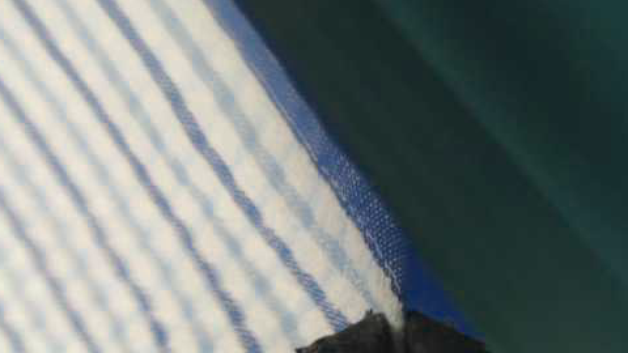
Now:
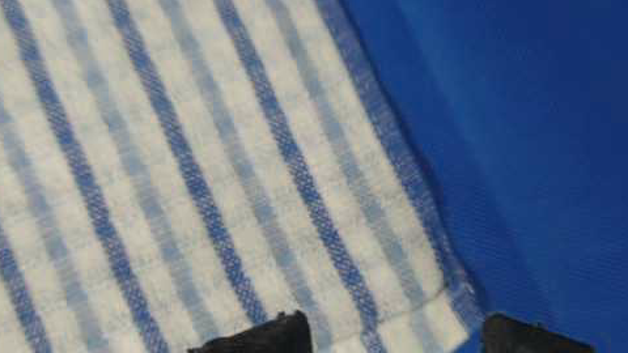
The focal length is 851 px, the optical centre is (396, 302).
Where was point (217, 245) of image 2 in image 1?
out of view
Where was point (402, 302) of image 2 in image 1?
out of view
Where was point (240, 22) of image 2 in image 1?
out of view
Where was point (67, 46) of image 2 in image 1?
out of view
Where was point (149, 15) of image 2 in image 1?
out of view
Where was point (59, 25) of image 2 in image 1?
out of view
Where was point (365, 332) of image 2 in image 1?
out of view
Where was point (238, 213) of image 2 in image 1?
out of view
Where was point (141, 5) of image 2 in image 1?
out of view
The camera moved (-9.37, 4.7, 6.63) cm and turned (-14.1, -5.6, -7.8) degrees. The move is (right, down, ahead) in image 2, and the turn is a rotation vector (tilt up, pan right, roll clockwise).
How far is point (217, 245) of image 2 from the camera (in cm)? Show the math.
Match in image 1: out of view, so can't triangulate
Estimated depth ~ 23.4 cm
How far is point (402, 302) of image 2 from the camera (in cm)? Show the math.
Match in image 1: out of view, so can't triangulate
Estimated depth ~ 23.7 cm
